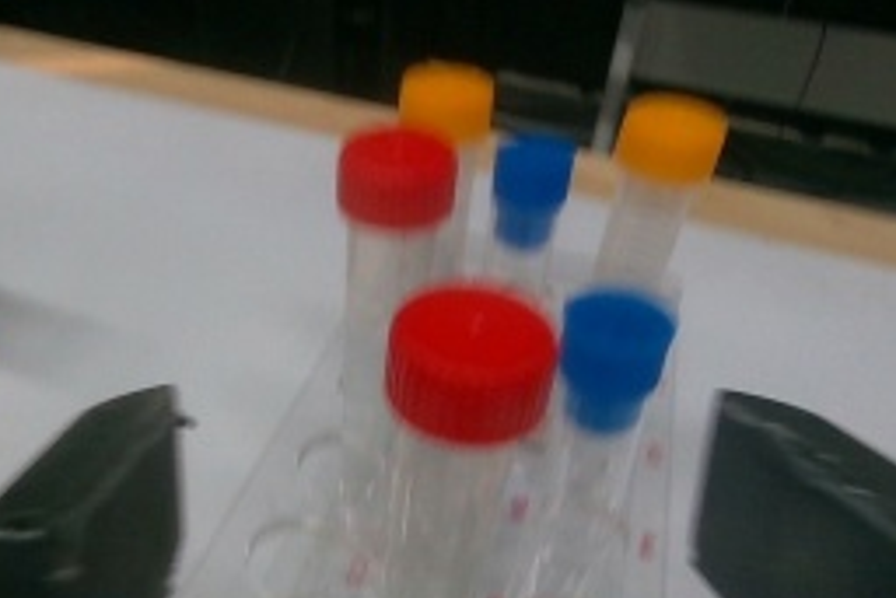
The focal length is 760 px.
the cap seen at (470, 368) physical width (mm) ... 19
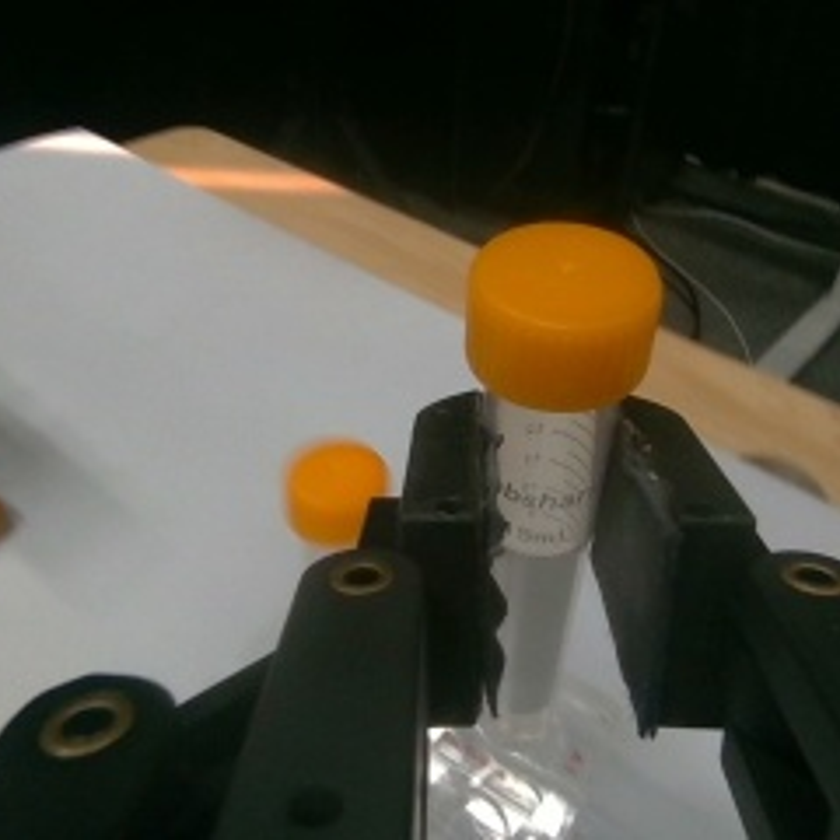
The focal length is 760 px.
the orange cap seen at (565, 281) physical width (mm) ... 16
